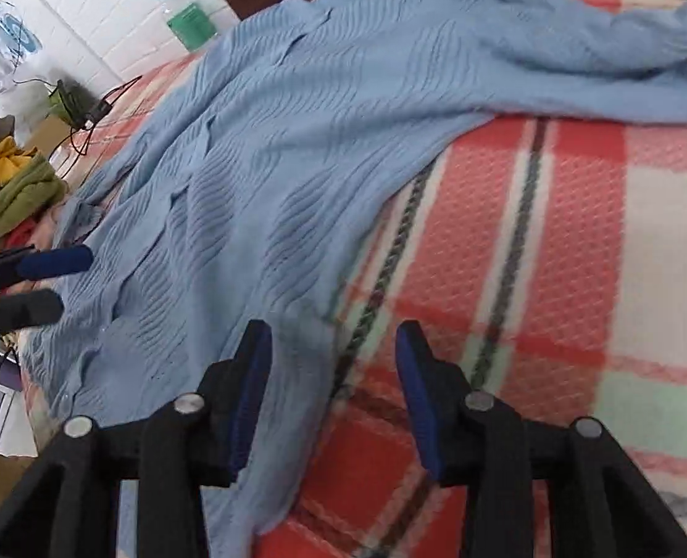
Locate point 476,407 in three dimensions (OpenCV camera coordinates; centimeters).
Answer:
(3.1, 3.1, 8.1)

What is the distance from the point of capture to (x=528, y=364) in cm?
11.0

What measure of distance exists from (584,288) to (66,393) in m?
0.329

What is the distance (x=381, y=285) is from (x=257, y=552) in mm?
122

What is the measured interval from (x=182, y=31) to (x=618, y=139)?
0.645 meters

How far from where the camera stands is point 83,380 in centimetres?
22.6

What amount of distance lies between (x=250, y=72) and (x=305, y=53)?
2.81 inches

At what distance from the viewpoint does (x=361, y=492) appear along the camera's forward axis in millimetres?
116

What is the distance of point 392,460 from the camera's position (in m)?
0.117

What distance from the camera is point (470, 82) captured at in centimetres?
15.2

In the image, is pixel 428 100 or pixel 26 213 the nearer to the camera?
pixel 428 100

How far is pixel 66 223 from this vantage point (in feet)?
1.206

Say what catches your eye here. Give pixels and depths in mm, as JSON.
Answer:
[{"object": "bottle", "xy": [189, 21], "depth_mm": 491}]

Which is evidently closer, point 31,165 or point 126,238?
point 126,238

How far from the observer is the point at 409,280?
14.8 cm

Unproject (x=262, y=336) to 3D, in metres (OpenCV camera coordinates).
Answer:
(-0.024, 0.017, 0.110)

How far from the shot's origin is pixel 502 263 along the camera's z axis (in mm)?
131

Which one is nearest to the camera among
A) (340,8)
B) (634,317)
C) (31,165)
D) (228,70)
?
(634,317)
